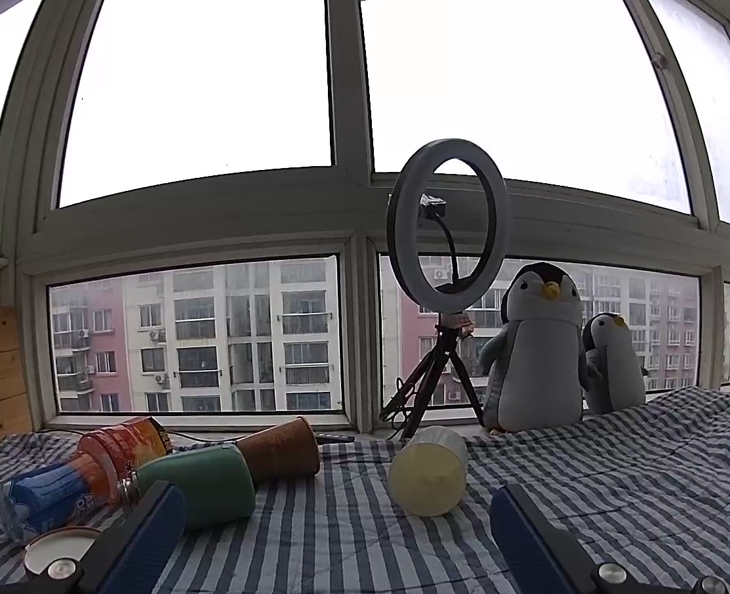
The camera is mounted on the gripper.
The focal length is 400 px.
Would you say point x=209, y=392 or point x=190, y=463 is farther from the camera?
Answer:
point x=209, y=392
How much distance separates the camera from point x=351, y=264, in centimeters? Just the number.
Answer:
68.2
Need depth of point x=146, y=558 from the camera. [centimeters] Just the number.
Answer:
7.1
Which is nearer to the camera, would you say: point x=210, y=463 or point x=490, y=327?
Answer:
point x=210, y=463
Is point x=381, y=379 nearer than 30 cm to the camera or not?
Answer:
No.
